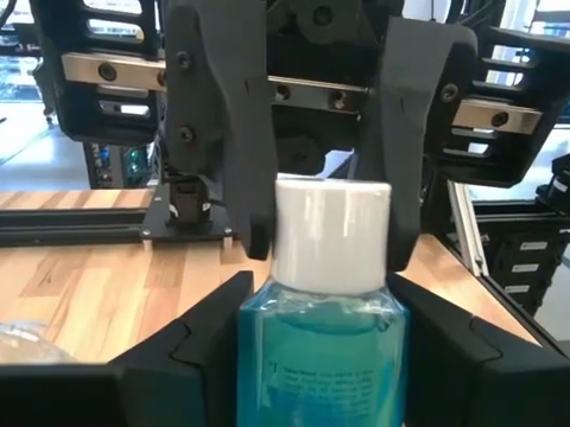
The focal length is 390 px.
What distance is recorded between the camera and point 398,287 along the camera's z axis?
0.091 meters

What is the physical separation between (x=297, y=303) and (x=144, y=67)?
104mm

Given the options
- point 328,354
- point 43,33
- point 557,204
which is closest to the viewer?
point 328,354

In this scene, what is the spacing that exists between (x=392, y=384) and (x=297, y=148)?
97mm

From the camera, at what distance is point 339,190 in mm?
73

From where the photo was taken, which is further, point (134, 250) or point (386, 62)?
point (134, 250)

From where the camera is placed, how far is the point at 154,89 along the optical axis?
0.141 meters

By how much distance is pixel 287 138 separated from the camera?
5.85 inches

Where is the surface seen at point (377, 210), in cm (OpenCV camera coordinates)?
(1.8, -0.1, 7.6)

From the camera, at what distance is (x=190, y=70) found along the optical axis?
0.386 feet

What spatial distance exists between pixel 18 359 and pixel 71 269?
5.66 inches

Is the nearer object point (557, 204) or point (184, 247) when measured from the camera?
point (184, 247)

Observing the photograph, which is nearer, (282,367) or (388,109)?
(282,367)

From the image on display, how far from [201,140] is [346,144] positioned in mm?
57

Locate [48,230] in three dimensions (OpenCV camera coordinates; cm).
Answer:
(-31.8, 2.3, 50.8)

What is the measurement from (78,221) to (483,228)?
594mm

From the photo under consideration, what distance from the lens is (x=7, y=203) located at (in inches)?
23.18

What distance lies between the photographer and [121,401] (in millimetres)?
35

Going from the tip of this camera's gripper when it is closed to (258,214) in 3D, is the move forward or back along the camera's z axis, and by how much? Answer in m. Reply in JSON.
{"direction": "back", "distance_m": 0.031}

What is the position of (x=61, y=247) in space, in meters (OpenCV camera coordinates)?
(-0.294, 0.044, 0.498)

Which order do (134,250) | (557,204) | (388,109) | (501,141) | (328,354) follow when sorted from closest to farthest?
(328,354), (388,109), (501,141), (134,250), (557,204)

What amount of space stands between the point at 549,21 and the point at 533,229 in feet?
13.376

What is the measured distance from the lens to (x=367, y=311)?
7.2 cm

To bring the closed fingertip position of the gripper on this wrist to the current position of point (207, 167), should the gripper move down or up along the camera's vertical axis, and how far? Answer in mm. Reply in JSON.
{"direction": "up", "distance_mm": 36}

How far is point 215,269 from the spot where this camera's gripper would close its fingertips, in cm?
37.7

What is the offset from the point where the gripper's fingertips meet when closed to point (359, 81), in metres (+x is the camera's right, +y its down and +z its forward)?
(0.018, -0.067, 0.029)

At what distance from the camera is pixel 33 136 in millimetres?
3390
